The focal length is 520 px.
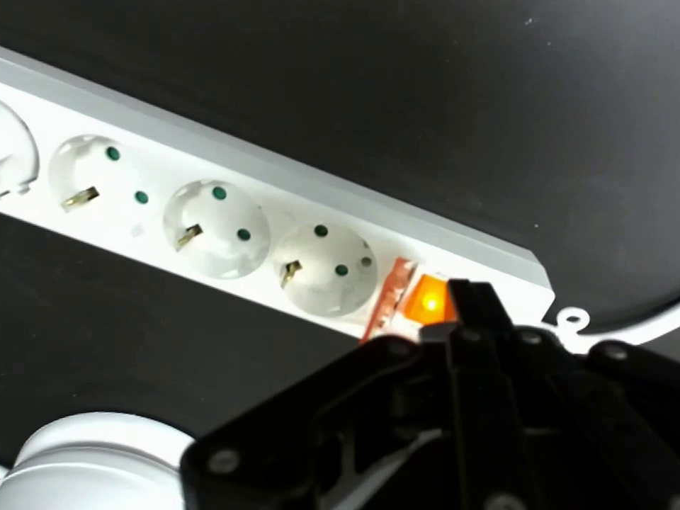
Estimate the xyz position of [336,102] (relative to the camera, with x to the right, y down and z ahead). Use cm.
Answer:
(-0.1, -6.1, 20.8)

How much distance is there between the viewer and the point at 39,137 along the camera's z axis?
0.185 meters

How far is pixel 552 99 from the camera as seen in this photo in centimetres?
19.8

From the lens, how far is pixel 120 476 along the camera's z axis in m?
0.259

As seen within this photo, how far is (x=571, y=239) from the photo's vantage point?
0.723 feet

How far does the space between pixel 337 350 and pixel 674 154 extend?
172 mm

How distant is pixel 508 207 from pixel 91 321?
208 millimetres

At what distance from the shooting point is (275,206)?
18.9cm

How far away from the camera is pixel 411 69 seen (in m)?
0.200

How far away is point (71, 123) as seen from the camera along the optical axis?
0.183m

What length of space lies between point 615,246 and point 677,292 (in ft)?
0.127

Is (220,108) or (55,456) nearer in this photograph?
(220,108)

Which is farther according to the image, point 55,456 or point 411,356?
point 55,456

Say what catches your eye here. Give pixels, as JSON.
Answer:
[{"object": "clear reddish flip cover", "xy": [389, 294]}]

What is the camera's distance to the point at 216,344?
0.265 meters

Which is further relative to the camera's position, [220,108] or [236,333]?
[236,333]

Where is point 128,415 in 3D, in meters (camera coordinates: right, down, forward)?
(-0.113, 0.087, 0.289)

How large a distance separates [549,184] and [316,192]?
9.7 centimetres
